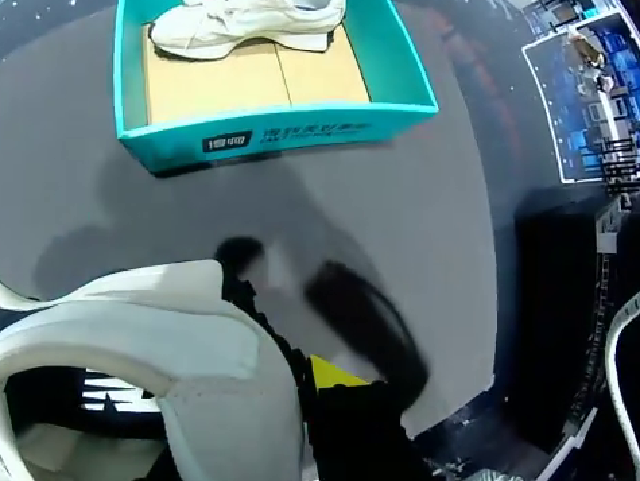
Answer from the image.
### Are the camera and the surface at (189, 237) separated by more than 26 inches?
No.

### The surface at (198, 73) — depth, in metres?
0.345

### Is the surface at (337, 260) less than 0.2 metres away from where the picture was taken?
No.

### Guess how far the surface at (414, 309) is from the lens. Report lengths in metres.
0.478

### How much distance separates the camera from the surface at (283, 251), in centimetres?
39.7

